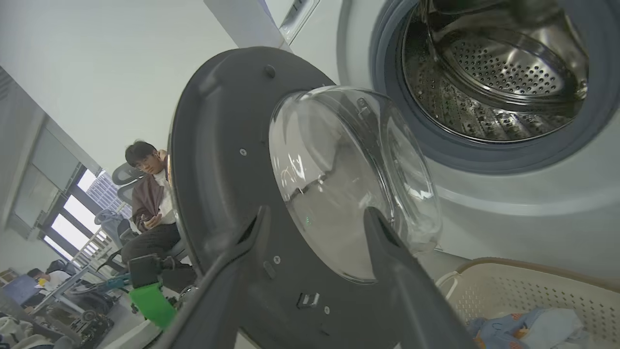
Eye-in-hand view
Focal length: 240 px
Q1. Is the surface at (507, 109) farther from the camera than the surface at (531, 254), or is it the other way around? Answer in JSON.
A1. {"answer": "surface at (507, 109)"}

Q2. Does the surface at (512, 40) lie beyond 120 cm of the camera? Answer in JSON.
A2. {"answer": false}

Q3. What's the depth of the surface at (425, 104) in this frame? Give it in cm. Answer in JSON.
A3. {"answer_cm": 48.7}

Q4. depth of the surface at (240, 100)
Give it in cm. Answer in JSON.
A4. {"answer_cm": 23.7}

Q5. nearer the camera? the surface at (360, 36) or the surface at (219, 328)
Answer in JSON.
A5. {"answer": "surface at (219, 328)"}

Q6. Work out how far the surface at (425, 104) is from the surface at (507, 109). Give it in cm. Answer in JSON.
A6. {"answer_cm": 21.3}

